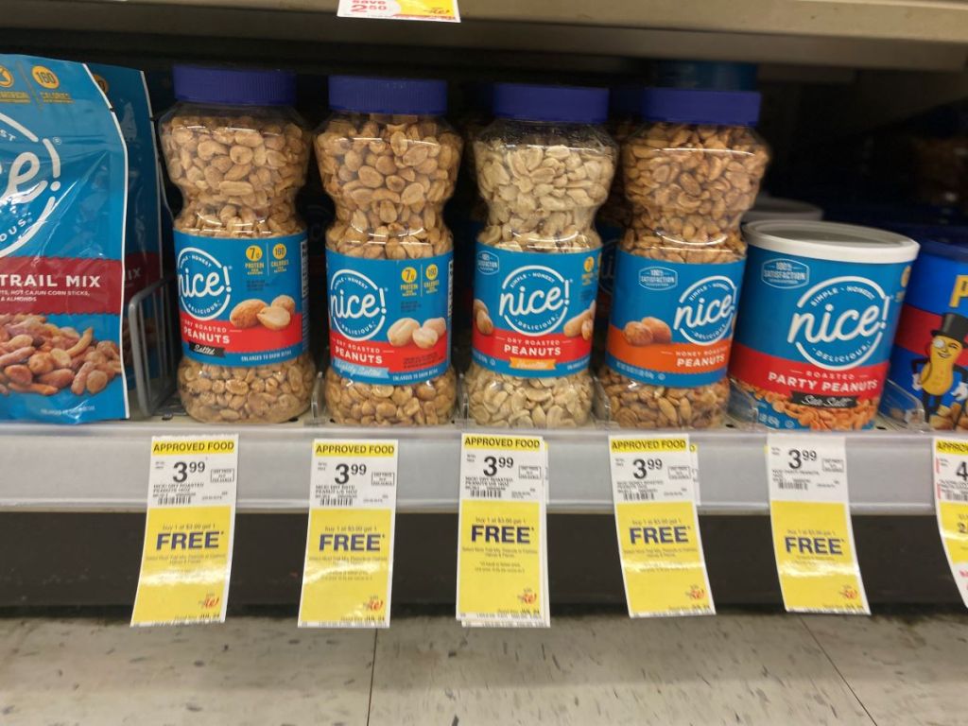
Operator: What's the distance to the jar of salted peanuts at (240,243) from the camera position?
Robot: roughly 0.534 meters
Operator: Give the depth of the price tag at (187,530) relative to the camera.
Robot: roughly 0.512 meters
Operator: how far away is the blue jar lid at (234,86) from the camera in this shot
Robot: roughly 0.514 meters
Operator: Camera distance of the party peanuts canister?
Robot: roughly 0.553 meters
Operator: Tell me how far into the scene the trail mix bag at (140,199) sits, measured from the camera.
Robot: roughly 0.572 meters
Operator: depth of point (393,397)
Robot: roughly 0.556 meters
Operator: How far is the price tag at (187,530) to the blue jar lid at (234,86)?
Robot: roughly 0.224 meters
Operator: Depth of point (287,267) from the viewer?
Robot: roughly 0.552 meters
